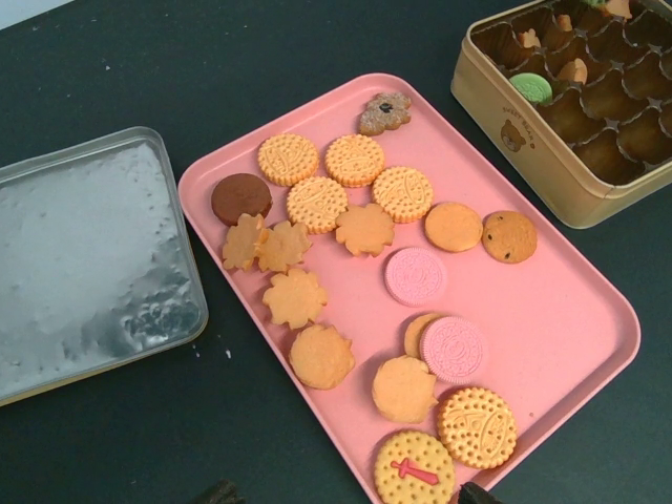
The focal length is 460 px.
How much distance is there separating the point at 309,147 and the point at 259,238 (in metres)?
0.10

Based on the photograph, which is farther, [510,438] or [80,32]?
[80,32]

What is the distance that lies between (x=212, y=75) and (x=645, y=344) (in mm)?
412

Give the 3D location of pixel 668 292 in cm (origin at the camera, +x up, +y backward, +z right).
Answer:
(-3.0, -32.5, 24.4)

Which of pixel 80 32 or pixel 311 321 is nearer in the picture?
pixel 311 321

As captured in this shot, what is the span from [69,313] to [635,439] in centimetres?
38.4

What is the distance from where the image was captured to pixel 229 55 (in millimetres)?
430

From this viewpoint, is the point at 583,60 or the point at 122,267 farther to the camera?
the point at 583,60

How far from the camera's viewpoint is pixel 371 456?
277 mm

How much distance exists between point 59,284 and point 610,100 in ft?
1.44

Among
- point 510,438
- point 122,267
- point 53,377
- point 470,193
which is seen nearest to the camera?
point 510,438

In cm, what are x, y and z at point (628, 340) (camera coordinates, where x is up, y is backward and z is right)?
(-6.0, -30.2, 19.9)

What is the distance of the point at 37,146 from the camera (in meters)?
0.39

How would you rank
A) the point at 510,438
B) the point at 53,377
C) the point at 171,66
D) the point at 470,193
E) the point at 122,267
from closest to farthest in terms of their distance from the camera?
the point at 510,438, the point at 53,377, the point at 122,267, the point at 470,193, the point at 171,66

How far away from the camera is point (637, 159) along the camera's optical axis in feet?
1.12

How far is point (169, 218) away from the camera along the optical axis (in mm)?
346

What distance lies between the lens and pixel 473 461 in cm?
26.6

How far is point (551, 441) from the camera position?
283 mm

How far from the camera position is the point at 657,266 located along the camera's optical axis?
334 millimetres

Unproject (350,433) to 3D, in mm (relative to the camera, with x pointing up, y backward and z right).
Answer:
(-113, -283, 9)

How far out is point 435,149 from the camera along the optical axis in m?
0.38

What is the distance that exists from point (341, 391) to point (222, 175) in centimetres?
19.1

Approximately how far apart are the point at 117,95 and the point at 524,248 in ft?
1.21
